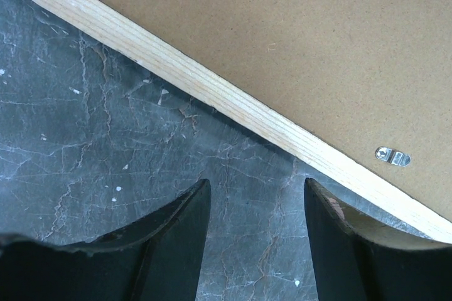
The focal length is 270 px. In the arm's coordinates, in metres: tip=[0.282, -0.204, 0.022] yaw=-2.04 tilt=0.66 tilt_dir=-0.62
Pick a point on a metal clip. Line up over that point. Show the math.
Metal clip: at (387, 155)
Where the gripper would land: (253, 176)
Error right in the image ≈ 0.078 m
Error up in the image ≈ 0.013 m
Image right, in the arm's axes = (cos(yaw), sin(yaw)) = (cos(-2.04), sin(-2.04)) = (-0.452, -0.892)
Image up, in the arm's axes = (-sin(yaw), cos(yaw)) = (0.892, -0.452)
Move = error right × image right + error up × image up = 0.078 × (-0.452, -0.892) + 0.013 × (0.892, -0.452) = (-0.024, -0.075) m
New position = tip + move = (0.282, -0.204) + (-0.024, -0.075) = (0.258, -0.279) m
Length of the move = √((-0.024)² + (-0.075)²) = 0.079 m
Lined up before moving (within 0.02 m)? 0.079 ≥ 0.02, so no
